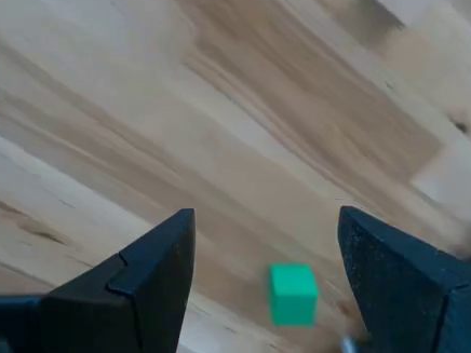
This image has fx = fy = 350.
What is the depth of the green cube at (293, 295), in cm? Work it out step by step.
Physical span: about 4.3 cm
Edge pixels: (293, 263), (293, 325)
Apparent span = 325 - 263 = 62 px
Distance = focal length * physical span / apparent span = 350 * 4.3 / 62 = 24.3 cm
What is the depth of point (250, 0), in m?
0.20
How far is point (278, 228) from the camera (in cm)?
25.6
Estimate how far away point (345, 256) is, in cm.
10.2
